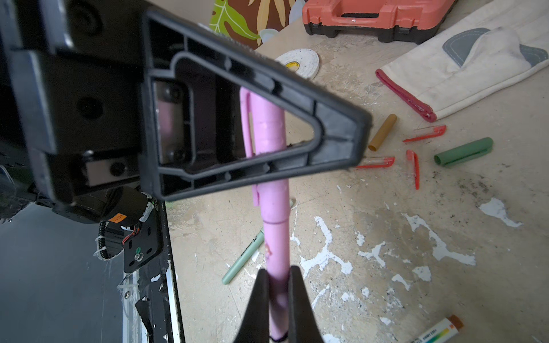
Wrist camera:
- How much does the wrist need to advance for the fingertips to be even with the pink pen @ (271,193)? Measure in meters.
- 0.009 m
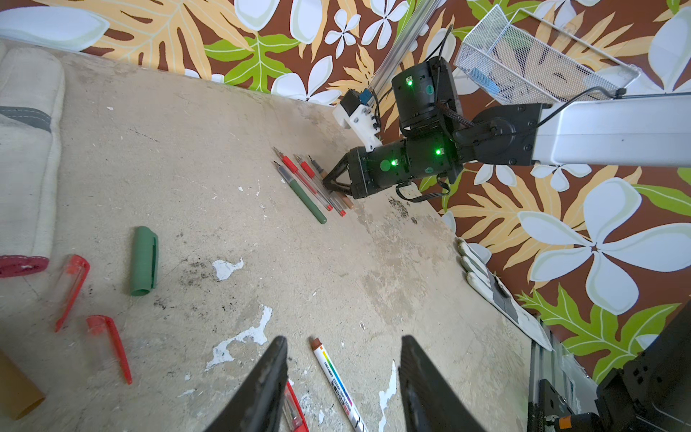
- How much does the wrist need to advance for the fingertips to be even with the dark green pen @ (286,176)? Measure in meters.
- 0.299 m
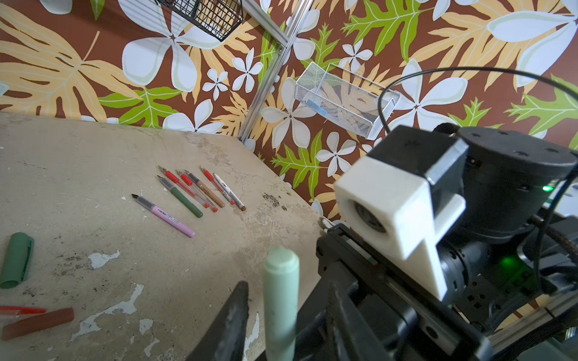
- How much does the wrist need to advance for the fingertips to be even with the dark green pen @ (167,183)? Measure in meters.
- 0.293 m
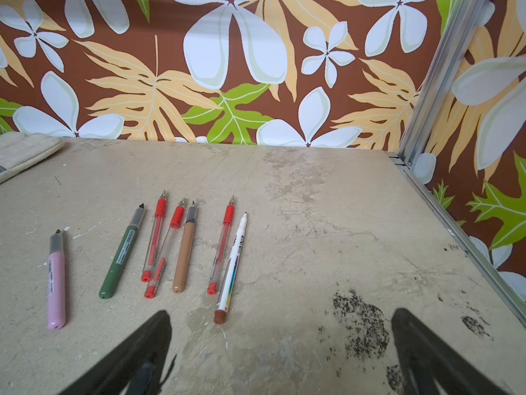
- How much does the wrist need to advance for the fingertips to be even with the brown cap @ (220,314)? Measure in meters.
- 0.066 m
